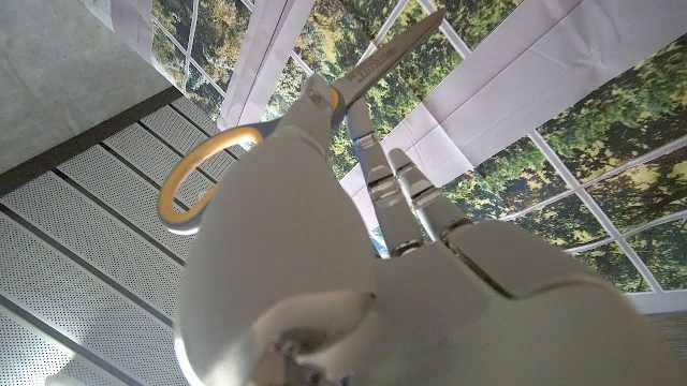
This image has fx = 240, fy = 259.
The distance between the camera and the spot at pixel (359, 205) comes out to 0.61 m.
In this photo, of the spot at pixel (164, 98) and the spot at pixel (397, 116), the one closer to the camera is the spot at pixel (397, 116).
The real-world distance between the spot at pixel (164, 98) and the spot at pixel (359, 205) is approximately 1.47 m.
